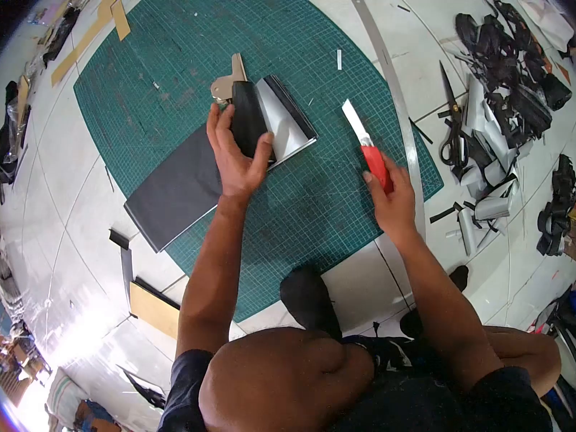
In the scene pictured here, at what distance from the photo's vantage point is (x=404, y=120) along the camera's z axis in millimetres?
359

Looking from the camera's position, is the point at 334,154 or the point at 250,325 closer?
the point at 334,154

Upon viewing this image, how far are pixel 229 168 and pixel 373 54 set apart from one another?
354 millimetres

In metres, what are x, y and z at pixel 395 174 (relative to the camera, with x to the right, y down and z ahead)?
(0.171, -0.068, 0.321)

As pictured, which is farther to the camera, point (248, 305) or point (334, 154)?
point (248, 305)

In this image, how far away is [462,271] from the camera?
440mm

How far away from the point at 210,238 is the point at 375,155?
29.8 centimetres

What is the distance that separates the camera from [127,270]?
49.9cm

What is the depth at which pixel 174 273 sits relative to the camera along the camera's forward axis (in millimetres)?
485

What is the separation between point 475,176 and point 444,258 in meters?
0.218

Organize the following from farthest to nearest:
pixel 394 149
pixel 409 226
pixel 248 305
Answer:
pixel 248 305, pixel 394 149, pixel 409 226

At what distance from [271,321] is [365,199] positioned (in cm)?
36.2

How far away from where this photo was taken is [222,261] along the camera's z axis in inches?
12.41

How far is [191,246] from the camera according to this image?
0.459 m

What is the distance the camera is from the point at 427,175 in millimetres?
386

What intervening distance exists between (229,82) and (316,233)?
0.335m

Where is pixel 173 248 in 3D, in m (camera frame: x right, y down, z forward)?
(-0.267, 0.075, 0.463)

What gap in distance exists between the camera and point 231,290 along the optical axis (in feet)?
1.067

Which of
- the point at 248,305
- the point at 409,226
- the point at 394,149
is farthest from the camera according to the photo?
the point at 248,305

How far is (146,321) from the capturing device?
21.43 inches

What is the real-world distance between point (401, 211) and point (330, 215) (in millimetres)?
142

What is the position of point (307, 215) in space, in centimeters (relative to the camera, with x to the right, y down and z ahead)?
(3.7, -0.1, 42.4)
